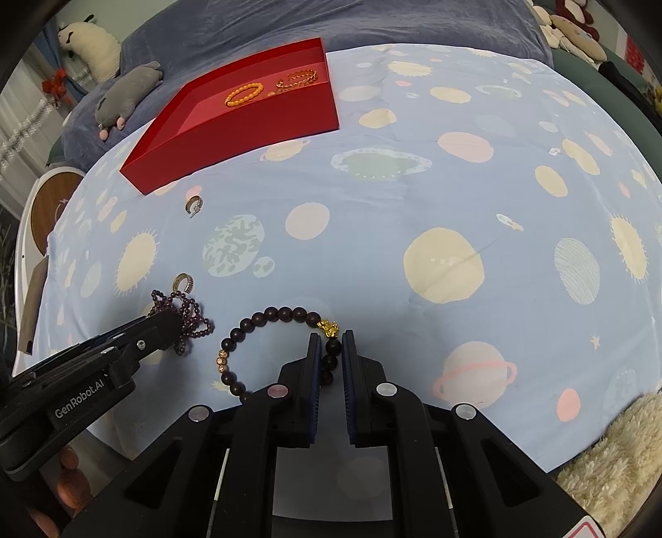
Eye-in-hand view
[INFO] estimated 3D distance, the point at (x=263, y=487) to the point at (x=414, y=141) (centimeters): 22.2
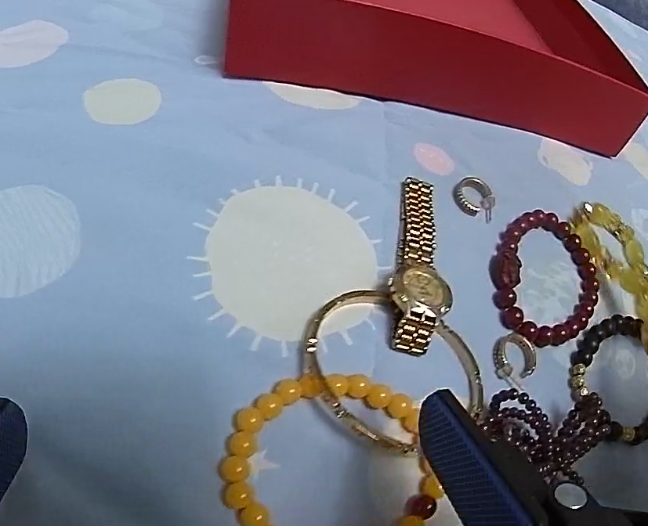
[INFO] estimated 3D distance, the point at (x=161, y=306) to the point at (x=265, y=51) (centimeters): 12.3
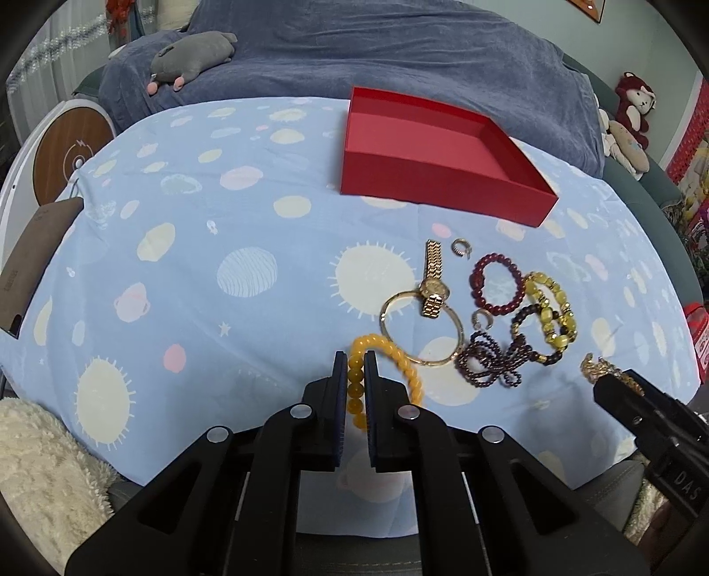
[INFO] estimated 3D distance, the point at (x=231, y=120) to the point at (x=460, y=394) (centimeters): 47.5
